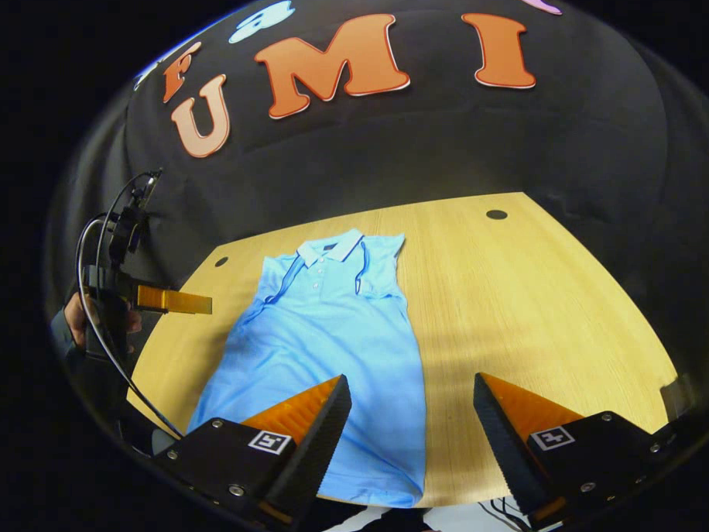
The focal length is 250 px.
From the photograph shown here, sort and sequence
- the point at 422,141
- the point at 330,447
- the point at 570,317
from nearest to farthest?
1. the point at 330,447
2. the point at 570,317
3. the point at 422,141

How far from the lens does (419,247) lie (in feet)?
1.55

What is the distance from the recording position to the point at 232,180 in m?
0.66

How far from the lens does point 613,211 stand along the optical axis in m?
0.39

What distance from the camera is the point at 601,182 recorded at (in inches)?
15.11

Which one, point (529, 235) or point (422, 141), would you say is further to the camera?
point (422, 141)

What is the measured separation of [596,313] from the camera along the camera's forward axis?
213mm

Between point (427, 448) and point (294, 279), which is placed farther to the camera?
point (294, 279)

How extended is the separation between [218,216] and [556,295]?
0.95 metres

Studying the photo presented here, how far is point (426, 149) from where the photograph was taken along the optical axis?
52.9 cm

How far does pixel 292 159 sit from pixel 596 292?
72.9 cm

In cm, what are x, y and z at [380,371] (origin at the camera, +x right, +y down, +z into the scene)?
(2.6, 14.0, 26.9)

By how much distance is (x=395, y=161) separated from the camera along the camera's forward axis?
0.57 m

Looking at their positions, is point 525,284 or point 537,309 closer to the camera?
point 537,309

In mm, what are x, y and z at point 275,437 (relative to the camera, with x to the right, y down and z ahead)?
(-35, 72, 71)

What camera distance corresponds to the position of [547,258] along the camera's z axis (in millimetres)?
335

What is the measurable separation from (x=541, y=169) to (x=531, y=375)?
1.994ft

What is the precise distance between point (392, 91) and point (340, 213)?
0.41 metres

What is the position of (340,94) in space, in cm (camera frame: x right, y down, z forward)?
(-5.8, -43.9, 44.1)

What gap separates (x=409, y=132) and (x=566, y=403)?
637mm

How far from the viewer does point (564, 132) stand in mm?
373

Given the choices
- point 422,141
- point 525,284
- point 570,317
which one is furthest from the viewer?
point 422,141

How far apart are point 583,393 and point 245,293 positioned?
23.86 inches
